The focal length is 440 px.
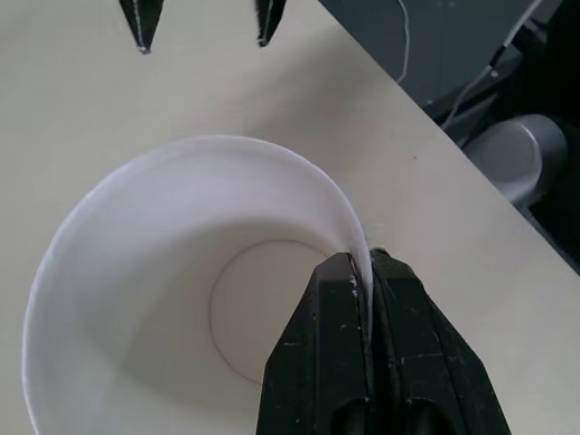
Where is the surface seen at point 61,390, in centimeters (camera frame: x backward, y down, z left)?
(-8.7, 3.4, 4.5)

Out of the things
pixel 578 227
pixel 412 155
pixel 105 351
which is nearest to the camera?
pixel 105 351

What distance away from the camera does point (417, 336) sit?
2.56 inches

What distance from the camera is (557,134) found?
43.2cm

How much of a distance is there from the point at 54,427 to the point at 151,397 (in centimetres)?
2.8

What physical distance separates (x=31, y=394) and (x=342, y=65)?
13.56 inches

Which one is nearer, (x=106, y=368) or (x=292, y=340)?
(x=292, y=340)

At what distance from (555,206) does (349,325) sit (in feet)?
1.530

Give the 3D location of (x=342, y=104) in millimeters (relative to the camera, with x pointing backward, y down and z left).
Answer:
(-352, -90, -41)

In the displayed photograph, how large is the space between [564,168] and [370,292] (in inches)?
17.50

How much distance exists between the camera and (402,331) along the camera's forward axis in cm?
6.6

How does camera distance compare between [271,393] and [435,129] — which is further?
[435,129]

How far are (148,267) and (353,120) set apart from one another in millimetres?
258

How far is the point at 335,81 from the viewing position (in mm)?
365

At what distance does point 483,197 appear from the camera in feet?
0.989

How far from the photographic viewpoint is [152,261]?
0.117 m

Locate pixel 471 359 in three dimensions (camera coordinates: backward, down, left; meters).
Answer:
(-0.063, 0.021, -0.027)

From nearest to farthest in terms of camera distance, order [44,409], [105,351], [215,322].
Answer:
1. [44,409]
2. [105,351]
3. [215,322]

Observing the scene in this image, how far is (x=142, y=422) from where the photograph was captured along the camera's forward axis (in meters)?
0.099

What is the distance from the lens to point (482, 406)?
0.187ft

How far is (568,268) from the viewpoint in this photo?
10.70 inches

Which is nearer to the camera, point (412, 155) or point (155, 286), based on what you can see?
point (155, 286)

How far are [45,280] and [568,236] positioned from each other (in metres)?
0.486
